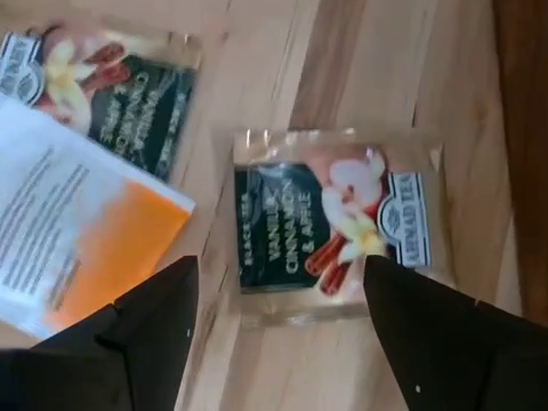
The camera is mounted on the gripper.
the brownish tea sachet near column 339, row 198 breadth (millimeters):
74
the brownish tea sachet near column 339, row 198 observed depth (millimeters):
129
